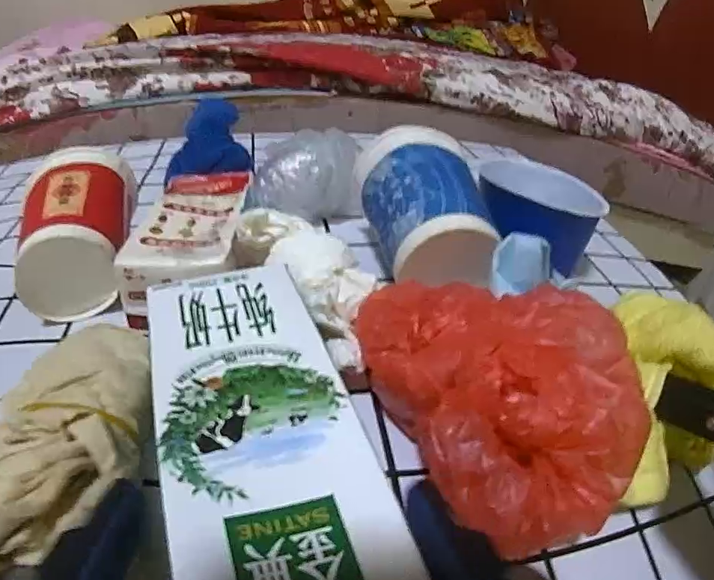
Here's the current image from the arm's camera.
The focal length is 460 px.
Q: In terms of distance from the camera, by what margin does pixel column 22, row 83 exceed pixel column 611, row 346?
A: 11.4 inches
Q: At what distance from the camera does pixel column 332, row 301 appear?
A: 6.8 inches
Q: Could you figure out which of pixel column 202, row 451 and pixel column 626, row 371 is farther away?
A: pixel column 626, row 371
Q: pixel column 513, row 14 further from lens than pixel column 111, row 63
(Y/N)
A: Y
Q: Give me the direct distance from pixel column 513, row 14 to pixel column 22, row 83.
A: 53.8 inches
